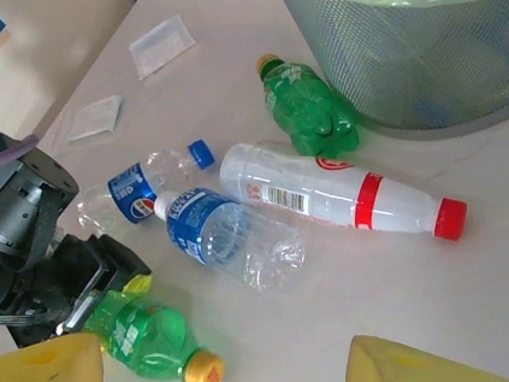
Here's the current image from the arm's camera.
If the yellow cap at pixel (205, 369) and the green bottle at pixel (318, 117) exchange spots in this image, where does the green bottle at pixel (318, 117) sit relative to the yellow cap at pixel (205, 369), right or left?

left

Which is horizontally closer to the image's left edge, the green bottle at pixel (318, 117) or the yellow cap at pixel (205, 369)?

the yellow cap

Plotting raw top-origin pixel (x, y) centers on a standard y-up chart, which point sits nearer the chart's bottom, the yellow cap at pixel (205, 369) or the green bottle at pixel (318, 117)?

the green bottle

